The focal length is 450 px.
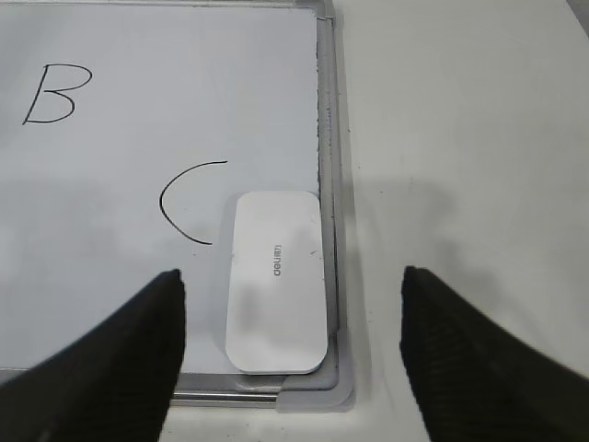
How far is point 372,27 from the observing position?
51.6 centimetres

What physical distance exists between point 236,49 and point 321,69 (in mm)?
96

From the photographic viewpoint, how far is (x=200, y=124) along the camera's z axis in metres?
0.414

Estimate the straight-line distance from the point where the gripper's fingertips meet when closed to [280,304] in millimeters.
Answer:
157

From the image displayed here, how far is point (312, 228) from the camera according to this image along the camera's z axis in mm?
306

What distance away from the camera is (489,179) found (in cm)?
38.6

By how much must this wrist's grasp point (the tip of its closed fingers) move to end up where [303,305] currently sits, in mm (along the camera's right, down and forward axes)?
(5, 36, 152)

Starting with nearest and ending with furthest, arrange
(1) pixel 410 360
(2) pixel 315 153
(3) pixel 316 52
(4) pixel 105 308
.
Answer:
1. (1) pixel 410 360
2. (4) pixel 105 308
3. (2) pixel 315 153
4. (3) pixel 316 52

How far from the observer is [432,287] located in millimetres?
104

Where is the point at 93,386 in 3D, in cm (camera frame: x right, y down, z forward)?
(-3.1, 2.8, 7.0)

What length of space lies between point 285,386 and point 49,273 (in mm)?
188

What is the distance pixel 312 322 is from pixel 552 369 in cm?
20.2

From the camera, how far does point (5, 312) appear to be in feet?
1.010

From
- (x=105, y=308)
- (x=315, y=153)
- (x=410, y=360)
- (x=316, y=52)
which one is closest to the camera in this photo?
(x=410, y=360)

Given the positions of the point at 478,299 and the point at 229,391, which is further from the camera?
the point at 478,299

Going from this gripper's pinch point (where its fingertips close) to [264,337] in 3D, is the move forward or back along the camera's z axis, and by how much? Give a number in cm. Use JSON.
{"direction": "forward", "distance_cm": 14.3}

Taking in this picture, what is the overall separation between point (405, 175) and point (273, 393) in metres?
0.211

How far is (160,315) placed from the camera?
9.9cm

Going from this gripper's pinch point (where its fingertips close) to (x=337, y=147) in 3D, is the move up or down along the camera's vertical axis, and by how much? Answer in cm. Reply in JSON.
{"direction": "up", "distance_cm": 7.6}

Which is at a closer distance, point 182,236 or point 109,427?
point 109,427

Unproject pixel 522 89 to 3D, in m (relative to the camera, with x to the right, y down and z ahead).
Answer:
(0.225, -0.114, 0.455)

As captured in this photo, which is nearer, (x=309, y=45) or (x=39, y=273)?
(x=39, y=273)

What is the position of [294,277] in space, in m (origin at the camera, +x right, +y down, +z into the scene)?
(-0.002, 0.046, 0.283)

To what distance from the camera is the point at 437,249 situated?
0.345m

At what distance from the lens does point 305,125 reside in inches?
16.14

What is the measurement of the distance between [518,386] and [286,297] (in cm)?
21.3

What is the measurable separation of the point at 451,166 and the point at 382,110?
8.7 cm
